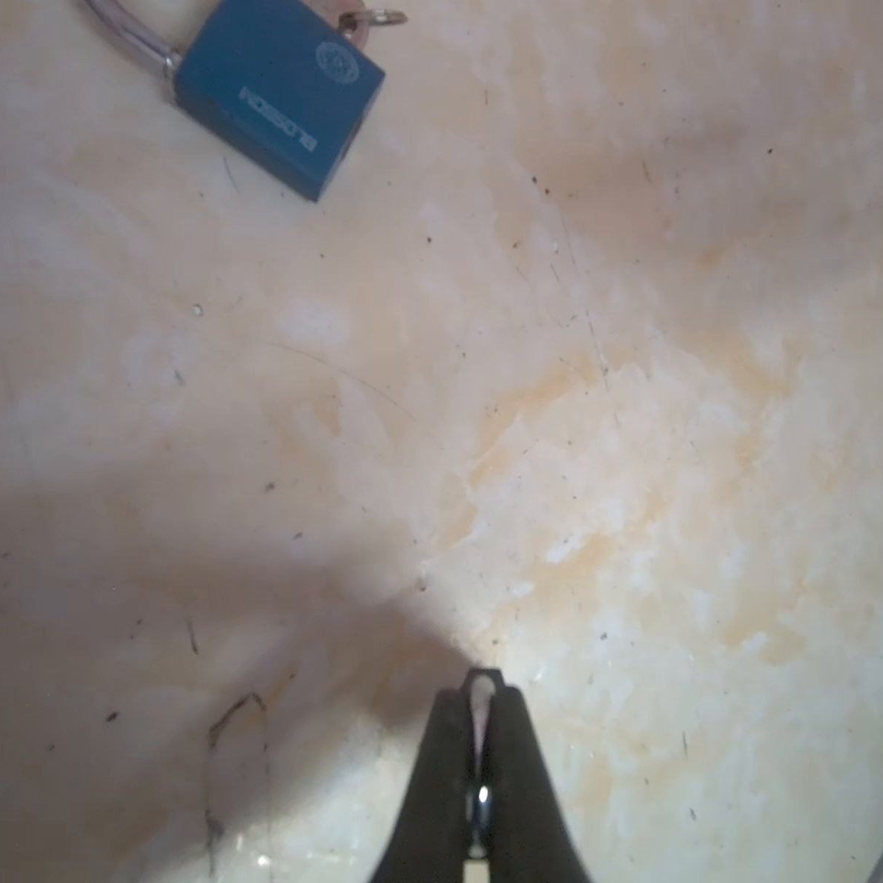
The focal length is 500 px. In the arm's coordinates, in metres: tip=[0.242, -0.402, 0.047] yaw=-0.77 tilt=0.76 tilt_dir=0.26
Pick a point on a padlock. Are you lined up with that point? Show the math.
Padlock: pixel (273, 78)
Going straight down, the gripper lands at: (408, 672)
Gap right in the image ≈ -0.042 m
Gap up in the image ≈ 0.127 m
Image right, in the arm's axes = (cos(yaw), sin(yaw)) = (cos(-0.77), sin(-0.77)) = (0.718, -0.696)
Image up, in the arm's axes = (-sin(yaw), cos(yaw)) = (0.696, 0.718)
Move = gap right · image right + gap up · image up = -0.042 · (0.718, -0.696) + 0.127 · (0.696, 0.718) = (0.058, 0.120) m
Goal = tip + move = (0.242, -0.402) + (0.058, 0.120) = (0.300, -0.282) m
Length of the move = √(0.058² + 0.120²) = 0.133 m
Lined up (within 0.02 m)? 0.133 ≥ 0.02, so no
